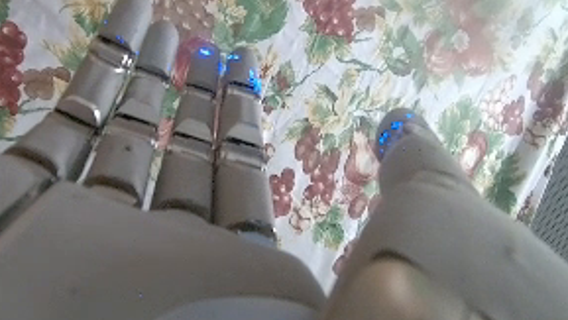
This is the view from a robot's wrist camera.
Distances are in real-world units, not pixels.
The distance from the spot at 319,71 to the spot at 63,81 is 32 centimetres.
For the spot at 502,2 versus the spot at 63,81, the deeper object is the spot at 502,2.
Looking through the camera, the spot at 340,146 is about 62 centimetres away.
